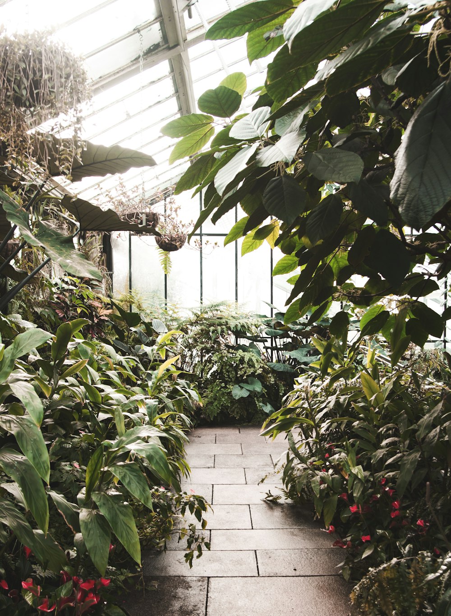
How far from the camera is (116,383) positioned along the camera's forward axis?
2201 mm

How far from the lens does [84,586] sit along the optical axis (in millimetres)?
1280

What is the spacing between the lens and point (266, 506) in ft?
8.89

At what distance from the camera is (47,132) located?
2.53 meters

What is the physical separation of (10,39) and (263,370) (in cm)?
464

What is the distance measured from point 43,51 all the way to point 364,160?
2423 mm

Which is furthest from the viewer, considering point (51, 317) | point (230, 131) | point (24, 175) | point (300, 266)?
point (51, 317)

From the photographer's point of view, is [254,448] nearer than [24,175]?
No

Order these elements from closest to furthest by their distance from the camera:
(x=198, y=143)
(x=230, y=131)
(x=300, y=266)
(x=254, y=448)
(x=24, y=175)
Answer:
(x=230, y=131), (x=198, y=143), (x=300, y=266), (x=24, y=175), (x=254, y=448)

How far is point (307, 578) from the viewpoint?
190 cm

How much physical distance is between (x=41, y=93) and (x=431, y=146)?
8.72 ft

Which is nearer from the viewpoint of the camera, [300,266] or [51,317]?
[300,266]

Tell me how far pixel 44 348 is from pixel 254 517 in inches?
64.9

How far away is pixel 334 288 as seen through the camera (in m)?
0.80

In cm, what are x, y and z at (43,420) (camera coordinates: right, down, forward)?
(-76, 47, 181)

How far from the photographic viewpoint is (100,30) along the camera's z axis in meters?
3.28

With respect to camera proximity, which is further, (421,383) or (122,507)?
(421,383)

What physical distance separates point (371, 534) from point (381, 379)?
100 cm

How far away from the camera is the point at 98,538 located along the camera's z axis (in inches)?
49.3

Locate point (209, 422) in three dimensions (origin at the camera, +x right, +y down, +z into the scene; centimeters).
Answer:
(-19, 143, 540)

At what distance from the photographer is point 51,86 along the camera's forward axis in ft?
8.08

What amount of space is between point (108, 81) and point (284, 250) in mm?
3524

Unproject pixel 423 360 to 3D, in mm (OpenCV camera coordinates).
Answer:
(1401, 371, 3062)
